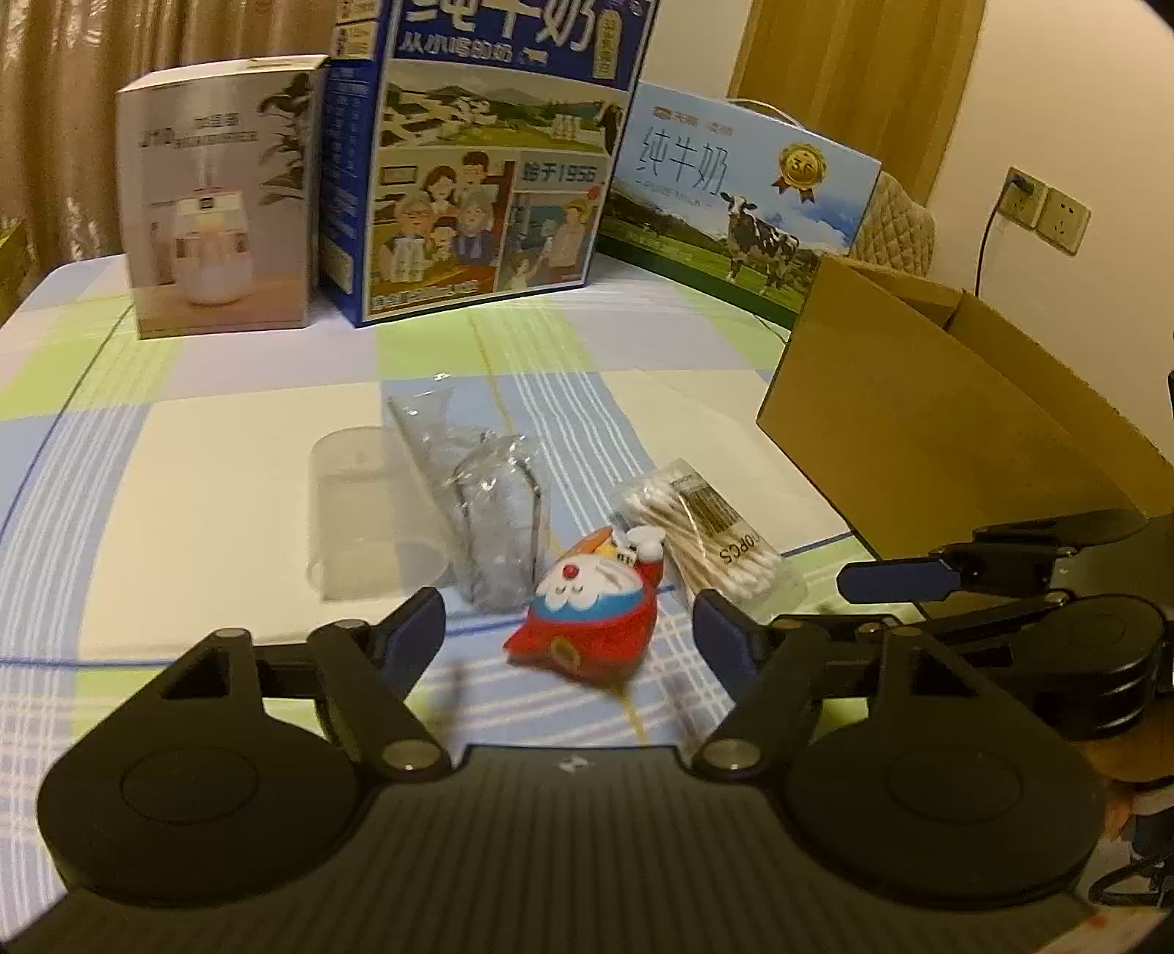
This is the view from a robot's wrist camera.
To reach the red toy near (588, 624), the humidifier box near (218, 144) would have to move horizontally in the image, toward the right.
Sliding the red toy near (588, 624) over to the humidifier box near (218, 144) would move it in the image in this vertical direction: up.
